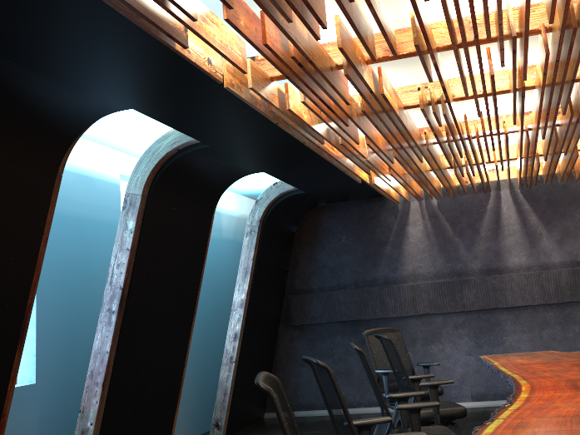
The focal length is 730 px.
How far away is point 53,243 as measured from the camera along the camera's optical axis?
24.4ft

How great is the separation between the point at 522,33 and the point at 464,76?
2.71 ft

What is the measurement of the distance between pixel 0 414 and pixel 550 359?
5001 mm

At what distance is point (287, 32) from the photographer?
379 cm

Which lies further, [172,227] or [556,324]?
[556,324]

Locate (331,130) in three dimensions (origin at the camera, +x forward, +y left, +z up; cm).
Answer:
(658, -38, 78)

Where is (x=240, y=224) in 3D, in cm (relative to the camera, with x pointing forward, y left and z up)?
(1271, 86, -12)

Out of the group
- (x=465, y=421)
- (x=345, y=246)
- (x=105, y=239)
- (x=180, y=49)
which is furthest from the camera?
(x=345, y=246)

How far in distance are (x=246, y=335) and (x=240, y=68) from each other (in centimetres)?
627

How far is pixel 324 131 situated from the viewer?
6.27 metres

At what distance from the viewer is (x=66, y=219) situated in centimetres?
768

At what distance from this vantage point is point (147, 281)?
23.4 ft

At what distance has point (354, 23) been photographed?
375 cm

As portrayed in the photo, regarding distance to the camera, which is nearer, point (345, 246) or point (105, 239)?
point (105, 239)

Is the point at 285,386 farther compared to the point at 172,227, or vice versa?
the point at 285,386

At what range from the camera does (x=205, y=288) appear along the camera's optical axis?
10984 millimetres

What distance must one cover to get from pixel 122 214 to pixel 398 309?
5.33m

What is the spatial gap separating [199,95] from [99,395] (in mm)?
3061

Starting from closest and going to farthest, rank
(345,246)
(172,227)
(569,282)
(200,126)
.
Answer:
1. (200,126)
2. (172,227)
3. (569,282)
4. (345,246)

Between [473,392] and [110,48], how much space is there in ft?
26.5

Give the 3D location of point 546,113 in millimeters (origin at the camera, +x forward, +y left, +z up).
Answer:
(6162, -2186, 885)

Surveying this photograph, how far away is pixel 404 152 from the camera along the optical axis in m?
7.56

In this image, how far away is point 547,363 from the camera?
7.07m
